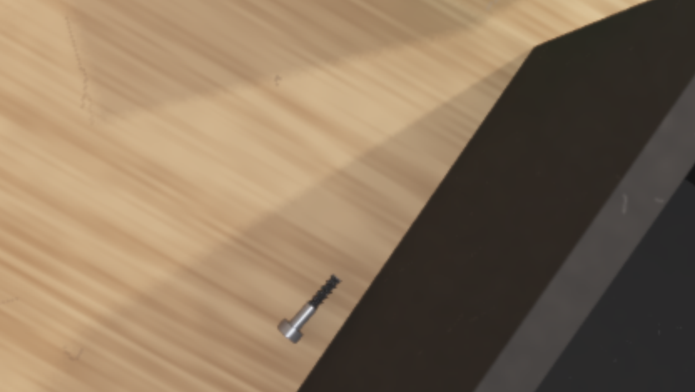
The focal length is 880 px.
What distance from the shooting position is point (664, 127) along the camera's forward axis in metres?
0.111

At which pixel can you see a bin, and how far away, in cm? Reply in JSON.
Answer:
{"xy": [694, 351], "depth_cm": 20.3}

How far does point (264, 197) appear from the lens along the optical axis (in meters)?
0.193

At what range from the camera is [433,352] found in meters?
0.131

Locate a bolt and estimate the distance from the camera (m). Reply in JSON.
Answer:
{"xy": [306, 312], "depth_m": 0.191}

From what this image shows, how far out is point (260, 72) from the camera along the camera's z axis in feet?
0.631

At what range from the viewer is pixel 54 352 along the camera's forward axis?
0.188 metres

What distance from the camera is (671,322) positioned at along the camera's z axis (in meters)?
0.202
